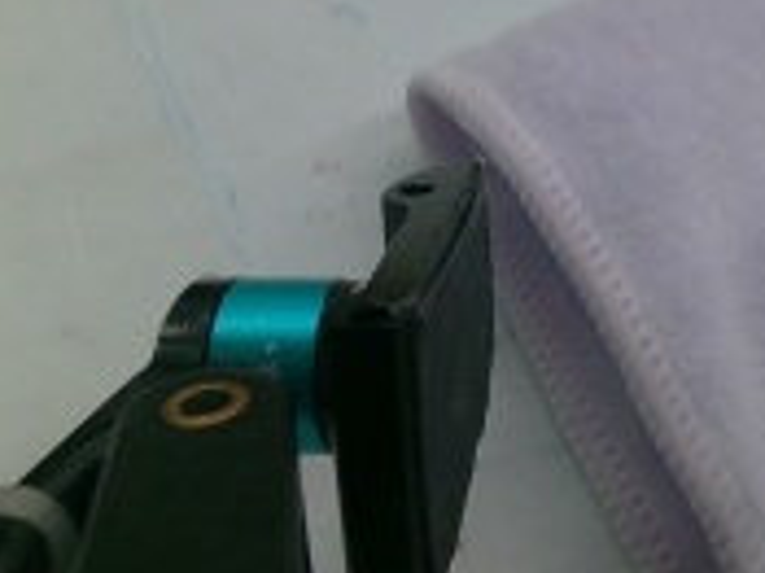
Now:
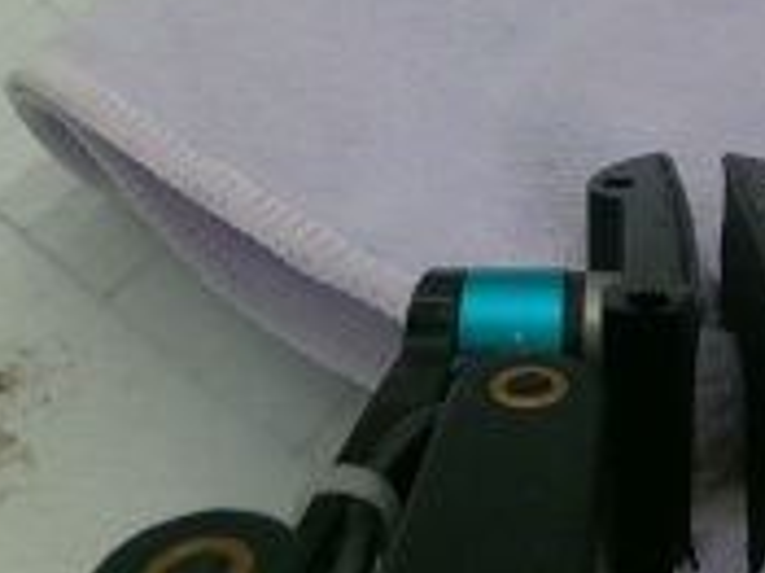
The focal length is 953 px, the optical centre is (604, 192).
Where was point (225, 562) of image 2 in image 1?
on the gripper
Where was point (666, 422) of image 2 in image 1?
on the gripper
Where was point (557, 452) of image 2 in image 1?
on the gripper
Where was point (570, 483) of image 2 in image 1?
on the gripper
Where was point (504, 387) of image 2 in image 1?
on the gripper
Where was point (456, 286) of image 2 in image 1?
on the gripper
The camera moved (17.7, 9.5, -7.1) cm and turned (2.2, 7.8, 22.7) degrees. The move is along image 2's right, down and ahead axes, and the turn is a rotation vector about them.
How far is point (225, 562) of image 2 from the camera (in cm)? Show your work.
Match in image 1: it moves with the camera, so can't triangulate
Depth ≈ 5.7 cm
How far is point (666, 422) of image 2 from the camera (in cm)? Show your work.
Match in image 1: it moves with the camera, so can't triangulate
Depth ≈ 8.4 cm
